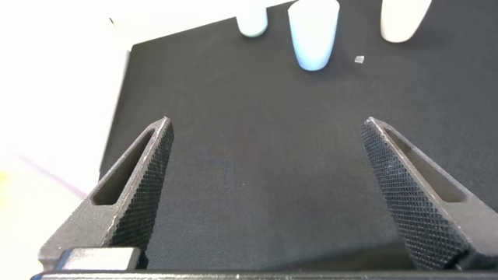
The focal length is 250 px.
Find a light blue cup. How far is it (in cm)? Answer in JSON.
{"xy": [313, 14], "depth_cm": 42.7}
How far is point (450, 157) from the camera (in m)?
0.306
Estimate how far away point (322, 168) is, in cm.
33.3
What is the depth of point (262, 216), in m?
0.310
